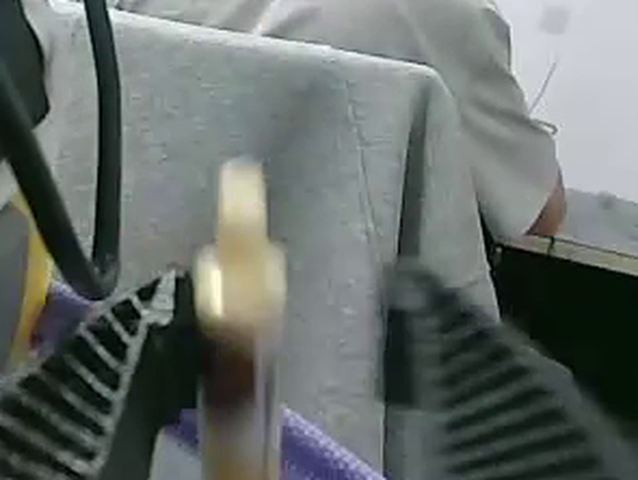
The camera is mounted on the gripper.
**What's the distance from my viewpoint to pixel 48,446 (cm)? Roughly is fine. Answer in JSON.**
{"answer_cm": 10}

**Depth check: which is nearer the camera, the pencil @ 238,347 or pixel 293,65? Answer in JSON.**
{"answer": "pencil @ 238,347"}

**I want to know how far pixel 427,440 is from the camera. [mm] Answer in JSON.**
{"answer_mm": 98}

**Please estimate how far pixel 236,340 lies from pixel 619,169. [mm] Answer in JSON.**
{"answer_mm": 1901}

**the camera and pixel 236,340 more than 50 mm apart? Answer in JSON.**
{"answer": true}

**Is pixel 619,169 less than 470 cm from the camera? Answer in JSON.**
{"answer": true}

